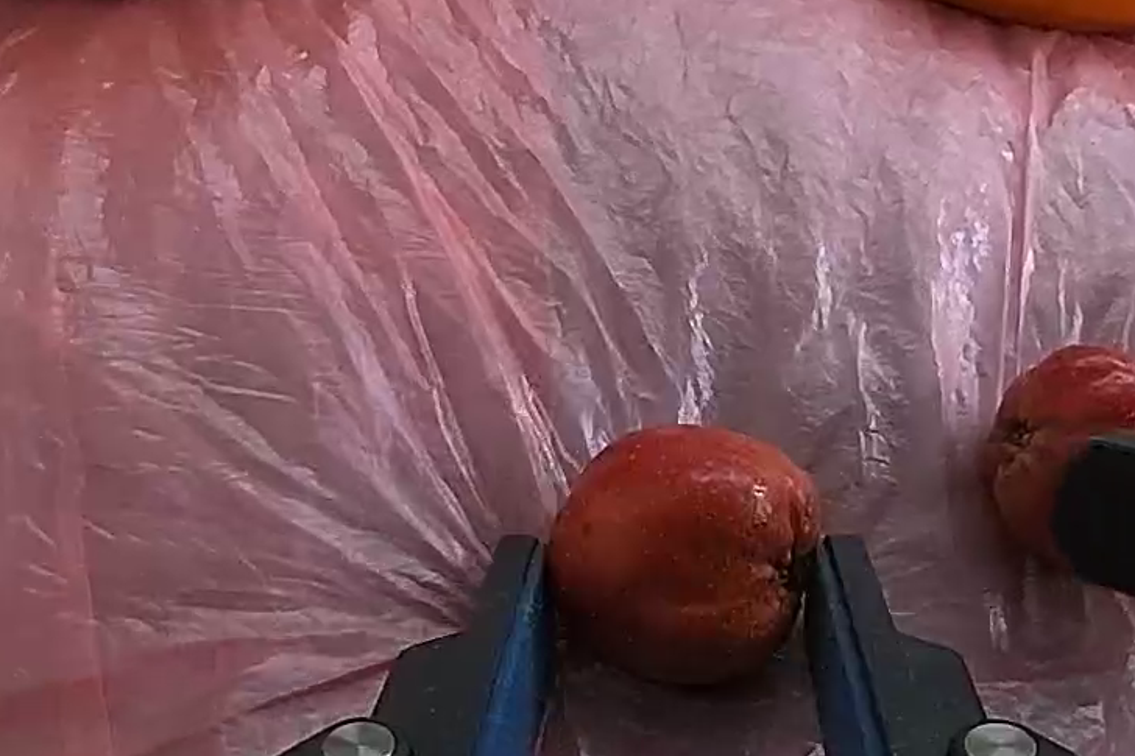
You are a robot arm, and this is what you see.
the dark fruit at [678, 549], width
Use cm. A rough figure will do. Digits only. 3
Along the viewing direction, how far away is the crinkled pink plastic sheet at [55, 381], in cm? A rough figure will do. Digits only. 12
